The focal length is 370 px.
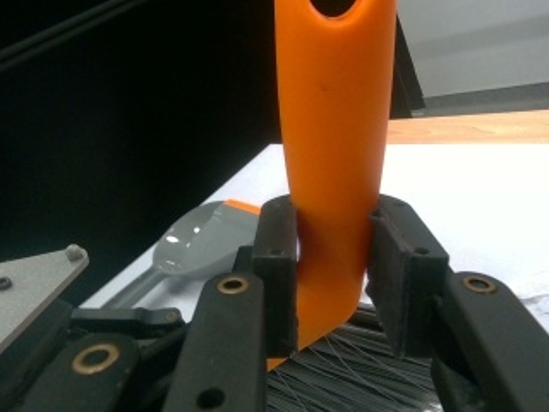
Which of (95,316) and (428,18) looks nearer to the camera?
(95,316)

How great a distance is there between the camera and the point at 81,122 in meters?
0.707

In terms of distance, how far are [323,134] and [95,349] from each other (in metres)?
0.059

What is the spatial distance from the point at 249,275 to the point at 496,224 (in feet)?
0.929

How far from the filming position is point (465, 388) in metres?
0.062

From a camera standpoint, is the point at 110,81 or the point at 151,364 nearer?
the point at 151,364

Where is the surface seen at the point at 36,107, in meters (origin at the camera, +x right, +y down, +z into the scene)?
(-0.408, -0.171, 0.668)

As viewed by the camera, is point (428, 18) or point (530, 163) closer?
point (530, 163)

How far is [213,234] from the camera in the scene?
1.703 feet

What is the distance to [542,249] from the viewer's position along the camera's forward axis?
0.251m

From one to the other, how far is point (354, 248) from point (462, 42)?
1761mm

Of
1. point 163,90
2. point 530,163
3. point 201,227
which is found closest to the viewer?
point 530,163

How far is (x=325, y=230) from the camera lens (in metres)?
0.093

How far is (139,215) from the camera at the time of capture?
77.6 cm

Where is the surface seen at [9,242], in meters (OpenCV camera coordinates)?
(-0.447, 0.062, 0.659)

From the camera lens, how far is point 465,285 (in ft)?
0.226

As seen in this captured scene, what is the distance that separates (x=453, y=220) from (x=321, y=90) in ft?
0.925

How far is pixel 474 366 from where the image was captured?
0.184 ft

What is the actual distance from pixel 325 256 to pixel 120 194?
0.728 metres

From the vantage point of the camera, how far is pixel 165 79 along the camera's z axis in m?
0.790

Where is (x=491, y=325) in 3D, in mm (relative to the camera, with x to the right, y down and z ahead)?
(35, 19, 58)

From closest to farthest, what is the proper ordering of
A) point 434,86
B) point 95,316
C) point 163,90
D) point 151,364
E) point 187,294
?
point 151,364
point 95,316
point 187,294
point 163,90
point 434,86

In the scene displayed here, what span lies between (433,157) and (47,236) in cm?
65.5
